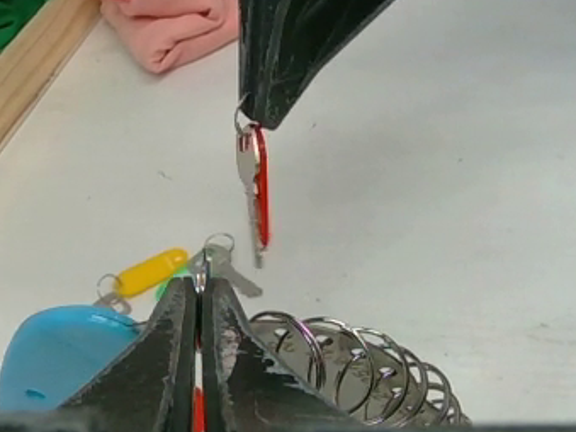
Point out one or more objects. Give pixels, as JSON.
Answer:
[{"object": "red-tagged key", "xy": [252, 184]}]

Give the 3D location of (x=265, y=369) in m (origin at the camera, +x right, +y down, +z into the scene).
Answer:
(-0.003, 0.021, 0.092)

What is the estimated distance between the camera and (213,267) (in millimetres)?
385

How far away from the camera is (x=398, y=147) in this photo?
43.0cm

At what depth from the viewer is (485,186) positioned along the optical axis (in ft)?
1.27

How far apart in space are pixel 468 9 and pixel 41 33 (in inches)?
15.17

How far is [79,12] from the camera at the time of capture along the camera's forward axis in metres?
0.67

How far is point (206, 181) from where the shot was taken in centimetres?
45.1

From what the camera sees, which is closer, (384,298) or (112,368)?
(112,368)

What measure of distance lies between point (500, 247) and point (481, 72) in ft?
0.54

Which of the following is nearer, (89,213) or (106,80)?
(89,213)

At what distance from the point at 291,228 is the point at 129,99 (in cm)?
24.0

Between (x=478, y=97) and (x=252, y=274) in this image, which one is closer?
(x=252, y=274)

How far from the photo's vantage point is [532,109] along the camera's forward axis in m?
0.43

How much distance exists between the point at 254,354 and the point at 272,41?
0.14m

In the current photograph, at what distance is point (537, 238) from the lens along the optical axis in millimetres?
351

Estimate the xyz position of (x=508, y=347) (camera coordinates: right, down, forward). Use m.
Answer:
(0.098, 0.059, 0.310)

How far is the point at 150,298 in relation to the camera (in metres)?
0.38
